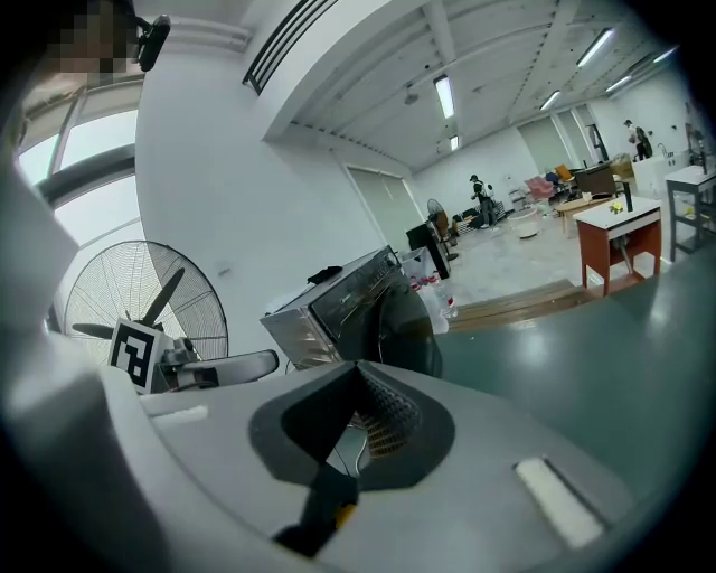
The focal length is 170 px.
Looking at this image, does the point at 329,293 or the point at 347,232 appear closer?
the point at 329,293

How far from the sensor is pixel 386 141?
291.3cm

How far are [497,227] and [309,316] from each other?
17.932 feet

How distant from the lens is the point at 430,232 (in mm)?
2724

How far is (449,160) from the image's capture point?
14.944 ft

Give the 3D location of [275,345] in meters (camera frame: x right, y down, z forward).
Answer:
(-0.559, 0.432, 1.026)

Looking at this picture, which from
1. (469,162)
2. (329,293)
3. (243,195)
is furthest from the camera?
(469,162)

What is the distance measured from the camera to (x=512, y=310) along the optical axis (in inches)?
44.90

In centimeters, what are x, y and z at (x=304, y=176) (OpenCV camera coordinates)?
(-60.0, -115.1, 164.6)

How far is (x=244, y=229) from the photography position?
106.7 centimetres

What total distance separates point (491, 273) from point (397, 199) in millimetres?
2968

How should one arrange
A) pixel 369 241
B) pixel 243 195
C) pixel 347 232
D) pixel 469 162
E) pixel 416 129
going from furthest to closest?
pixel 469 162
pixel 416 129
pixel 369 241
pixel 347 232
pixel 243 195

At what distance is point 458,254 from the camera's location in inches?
143.26

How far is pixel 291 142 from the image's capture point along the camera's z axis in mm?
1603

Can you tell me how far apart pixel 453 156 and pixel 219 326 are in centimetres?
684.6

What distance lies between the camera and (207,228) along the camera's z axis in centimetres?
86.8

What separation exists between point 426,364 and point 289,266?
115.1cm

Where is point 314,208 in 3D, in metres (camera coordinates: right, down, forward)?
(-0.458, -0.744, 1.640)

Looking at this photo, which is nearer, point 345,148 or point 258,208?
point 258,208

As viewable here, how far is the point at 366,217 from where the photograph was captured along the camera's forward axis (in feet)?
7.747

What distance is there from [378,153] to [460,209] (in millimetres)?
3423

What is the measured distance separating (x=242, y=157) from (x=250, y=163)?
10.0 centimetres

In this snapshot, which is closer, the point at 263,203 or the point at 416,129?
the point at 263,203
